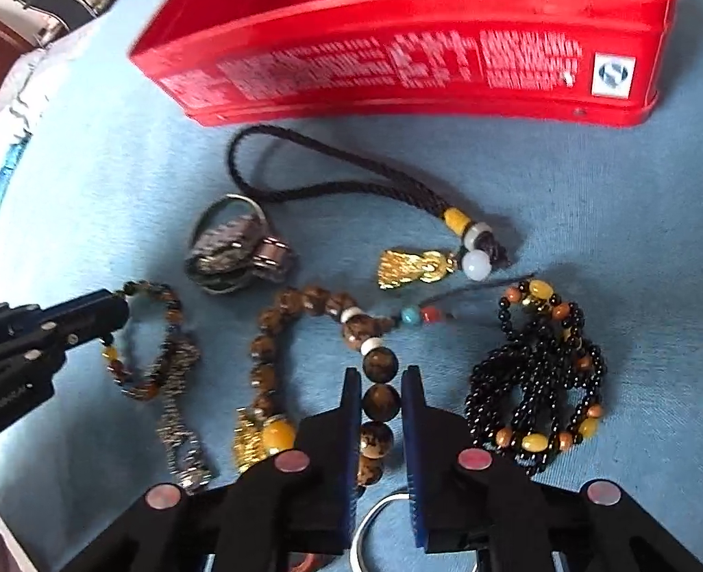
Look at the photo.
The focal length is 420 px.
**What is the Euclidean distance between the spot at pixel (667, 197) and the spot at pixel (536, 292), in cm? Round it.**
approximately 7 cm

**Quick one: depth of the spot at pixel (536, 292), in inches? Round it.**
approximately 5 in

